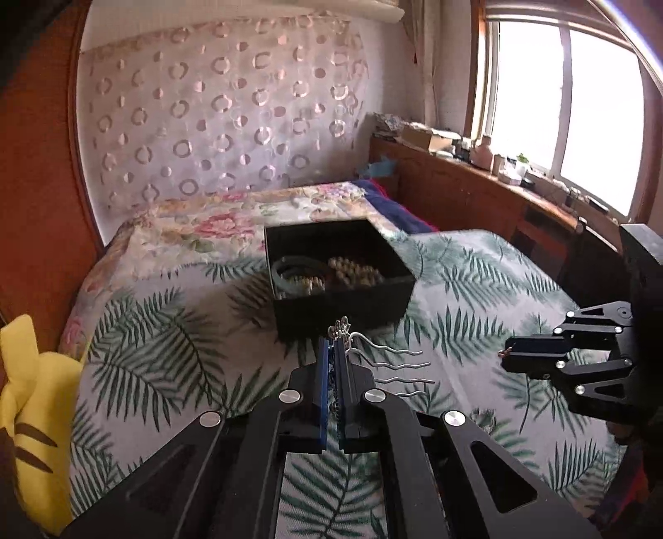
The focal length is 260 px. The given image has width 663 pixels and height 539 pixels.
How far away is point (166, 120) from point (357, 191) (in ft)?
4.940

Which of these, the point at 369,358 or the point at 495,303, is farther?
the point at 495,303

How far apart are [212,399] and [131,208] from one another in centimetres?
214.2

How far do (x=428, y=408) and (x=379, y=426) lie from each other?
0.139m

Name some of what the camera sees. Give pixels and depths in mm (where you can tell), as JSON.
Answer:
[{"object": "dark bangle", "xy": [294, 265]}, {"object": "open black rectangular box", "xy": [343, 307], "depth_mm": 214}]

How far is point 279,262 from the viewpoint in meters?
0.291

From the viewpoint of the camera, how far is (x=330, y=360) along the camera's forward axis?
0.105 metres

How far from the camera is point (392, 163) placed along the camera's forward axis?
5.939 feet

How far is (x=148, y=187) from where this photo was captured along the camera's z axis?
1.510 meters

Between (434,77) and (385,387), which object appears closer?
(385,387)

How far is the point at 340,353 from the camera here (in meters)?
0.104

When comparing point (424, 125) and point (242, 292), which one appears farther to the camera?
point (424, 125)

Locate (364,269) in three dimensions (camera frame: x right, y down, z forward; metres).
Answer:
(0.036, -0.014, 0.279)

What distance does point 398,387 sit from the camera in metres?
0.195

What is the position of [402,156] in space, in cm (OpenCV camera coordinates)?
(55.2, -96.7, 174.8)

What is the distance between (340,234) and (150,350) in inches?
10.00

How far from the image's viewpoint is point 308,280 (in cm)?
27.5

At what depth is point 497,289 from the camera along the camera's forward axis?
302 mm
